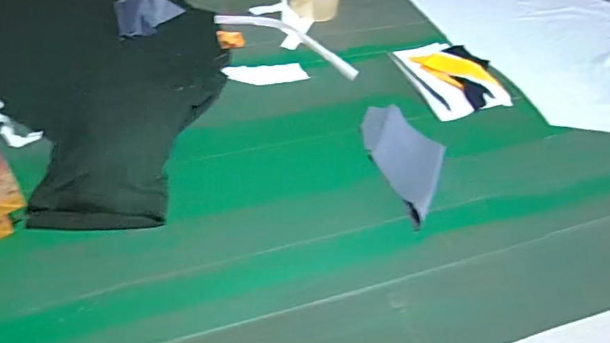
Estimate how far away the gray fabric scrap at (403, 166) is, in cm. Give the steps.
Edge pixels: (369, 106), (431, 202)
True span ≈ 17.7 cm
Span in the image = √((431 − 369)² + (202 − 106)²) = 114 px
Focal length ≈ 520 px
Depth = focal length × true span / span in the image = 520 × 17.7 / 114 = 80.7 cm
